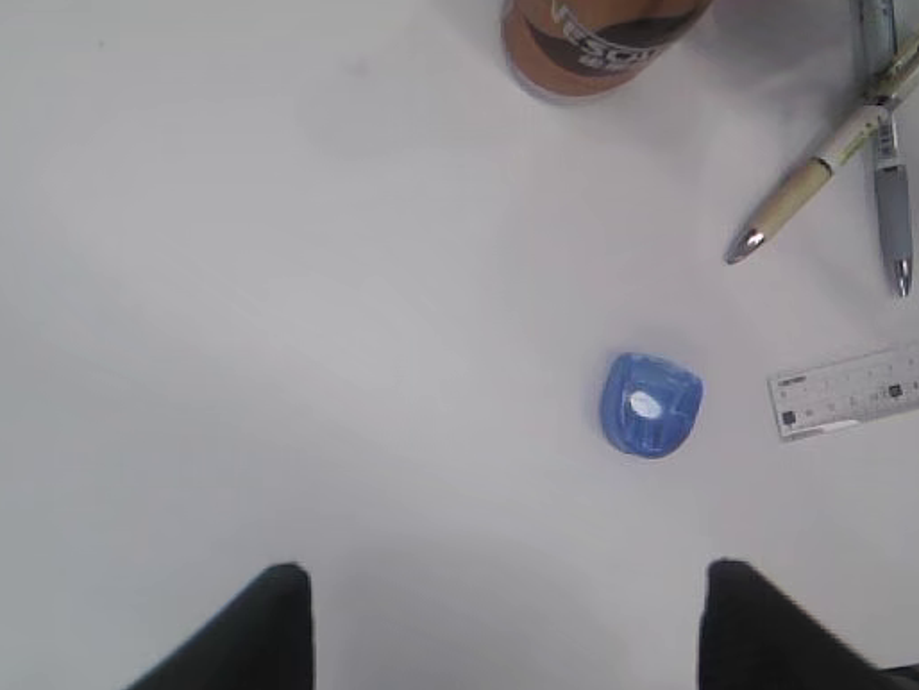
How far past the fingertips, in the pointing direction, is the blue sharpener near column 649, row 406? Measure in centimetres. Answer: 22 cm
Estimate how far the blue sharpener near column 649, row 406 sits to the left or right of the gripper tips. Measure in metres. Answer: right by 0.06 m
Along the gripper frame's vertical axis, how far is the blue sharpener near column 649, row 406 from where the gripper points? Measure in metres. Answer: down by 0.06 m
